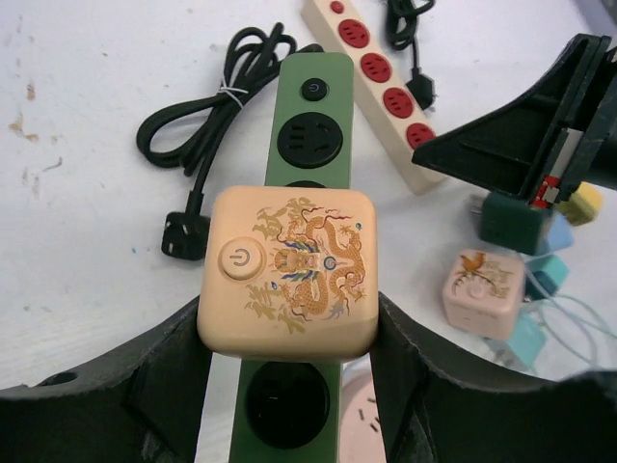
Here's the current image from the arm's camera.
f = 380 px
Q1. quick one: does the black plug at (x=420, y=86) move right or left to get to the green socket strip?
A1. Left

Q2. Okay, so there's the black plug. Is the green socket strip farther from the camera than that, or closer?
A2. Closer

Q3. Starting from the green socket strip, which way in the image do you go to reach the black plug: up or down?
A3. Up

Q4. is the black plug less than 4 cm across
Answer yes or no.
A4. Yes

